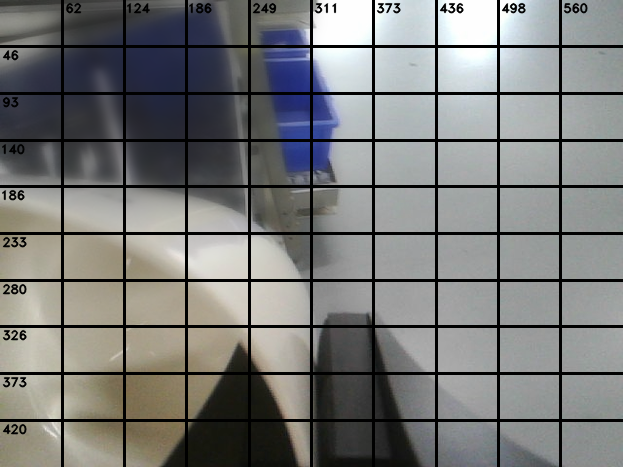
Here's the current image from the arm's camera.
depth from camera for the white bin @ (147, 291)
0.16 m
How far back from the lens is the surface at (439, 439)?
0.07 m
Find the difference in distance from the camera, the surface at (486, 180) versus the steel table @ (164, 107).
1.08 m
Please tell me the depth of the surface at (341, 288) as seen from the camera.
1.33 m
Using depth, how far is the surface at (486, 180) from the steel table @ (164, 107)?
1.30 m
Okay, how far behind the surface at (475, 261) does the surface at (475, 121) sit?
0.46 m
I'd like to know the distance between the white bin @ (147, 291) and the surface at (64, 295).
0.03 m
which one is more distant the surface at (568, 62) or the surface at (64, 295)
the surface at (568, 62)
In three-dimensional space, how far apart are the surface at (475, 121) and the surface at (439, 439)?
1.90 m
